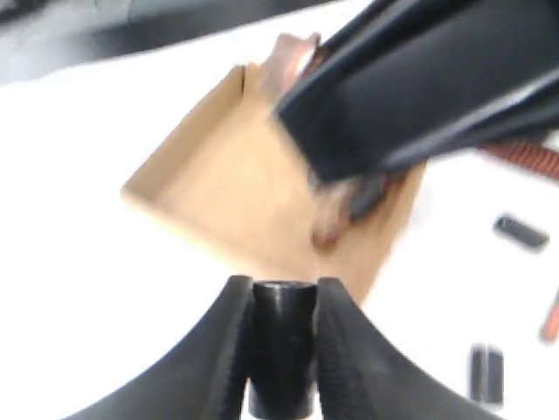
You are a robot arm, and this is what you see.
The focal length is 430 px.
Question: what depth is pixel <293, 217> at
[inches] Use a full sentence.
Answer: The camera sees pixel <293, 217> at a depth of 11.7 in.

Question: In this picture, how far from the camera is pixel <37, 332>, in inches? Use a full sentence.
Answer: Measured from the camera, pixel <37, 332> is 9.7 in away.

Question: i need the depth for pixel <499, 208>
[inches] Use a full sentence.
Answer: Relative to the camera, pixel <499, 208> sits at a depth of 12.6 in.

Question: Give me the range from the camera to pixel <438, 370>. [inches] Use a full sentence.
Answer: The z-distance from the camera to pixel <438, 370> is 10.0 in.

